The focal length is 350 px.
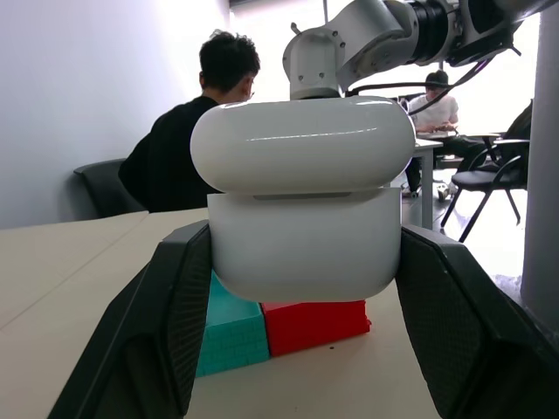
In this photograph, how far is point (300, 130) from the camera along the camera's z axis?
0.076 m

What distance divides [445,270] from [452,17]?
1.166 ft

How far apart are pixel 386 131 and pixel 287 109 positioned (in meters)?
0.023

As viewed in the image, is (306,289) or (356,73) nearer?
(306,289)

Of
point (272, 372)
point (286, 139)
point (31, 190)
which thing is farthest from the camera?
point (31, 190)

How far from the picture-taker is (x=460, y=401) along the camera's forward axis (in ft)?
0.211

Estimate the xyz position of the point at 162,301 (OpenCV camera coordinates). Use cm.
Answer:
(-2.2, 1.7, 6.3)

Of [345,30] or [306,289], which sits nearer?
[306,289]

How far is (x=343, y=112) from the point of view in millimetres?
78

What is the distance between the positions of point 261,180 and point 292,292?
0.098 feet

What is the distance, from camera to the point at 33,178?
34.83 inches

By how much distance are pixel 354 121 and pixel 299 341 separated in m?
0.201

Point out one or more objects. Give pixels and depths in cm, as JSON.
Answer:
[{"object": "case", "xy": [305, 210], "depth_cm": 8.5}]

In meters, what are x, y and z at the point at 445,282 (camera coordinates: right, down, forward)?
(0.033, 0.014, 0.068)

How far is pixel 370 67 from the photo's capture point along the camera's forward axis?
1.114ft

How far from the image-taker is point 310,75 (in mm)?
323

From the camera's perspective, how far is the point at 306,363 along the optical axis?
236 mm

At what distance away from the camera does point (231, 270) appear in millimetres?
89
